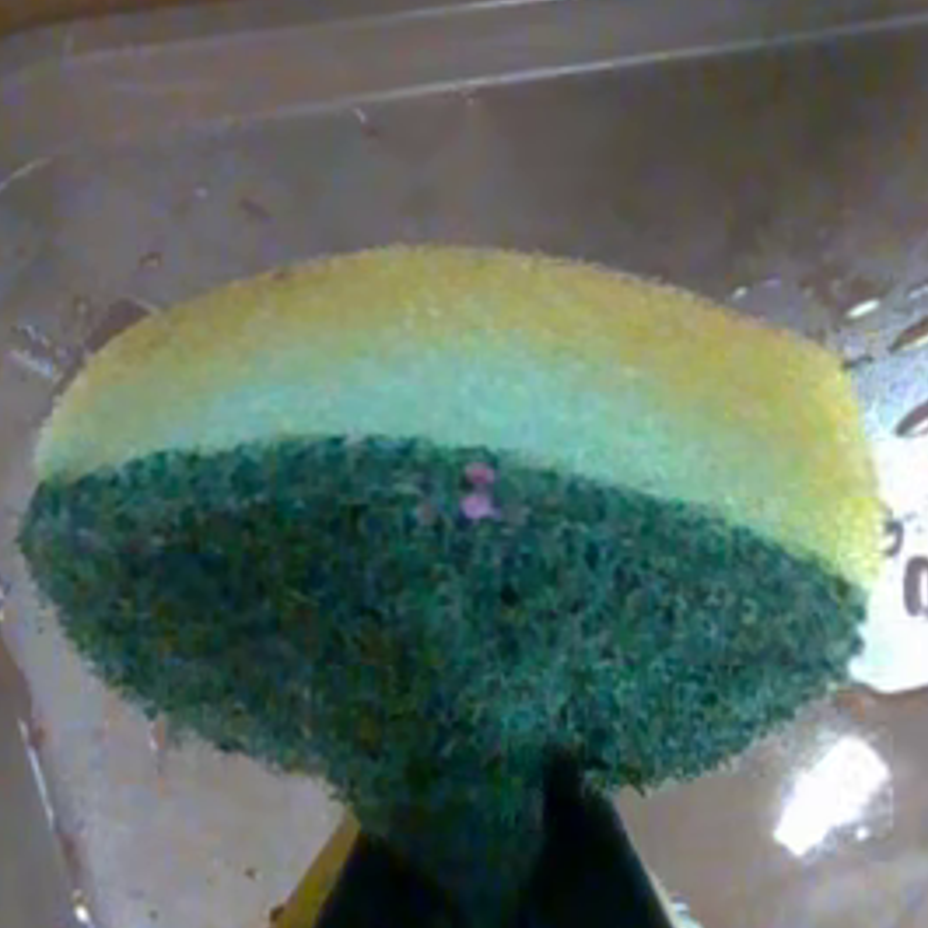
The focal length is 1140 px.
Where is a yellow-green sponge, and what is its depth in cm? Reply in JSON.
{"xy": [471, 541], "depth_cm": 6.7}
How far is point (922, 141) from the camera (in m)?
0.19
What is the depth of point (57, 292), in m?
0.16
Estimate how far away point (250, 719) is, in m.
0.08
